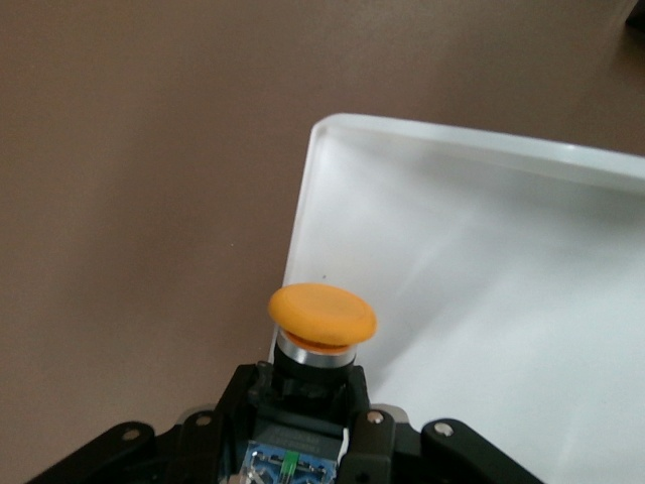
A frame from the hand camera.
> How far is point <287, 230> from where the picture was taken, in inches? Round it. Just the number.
15
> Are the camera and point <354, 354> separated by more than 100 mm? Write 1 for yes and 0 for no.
1
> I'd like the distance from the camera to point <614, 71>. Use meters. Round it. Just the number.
0.34
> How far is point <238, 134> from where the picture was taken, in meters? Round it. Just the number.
0.37
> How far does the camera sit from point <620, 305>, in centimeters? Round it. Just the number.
19
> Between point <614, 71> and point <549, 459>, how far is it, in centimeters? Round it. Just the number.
32
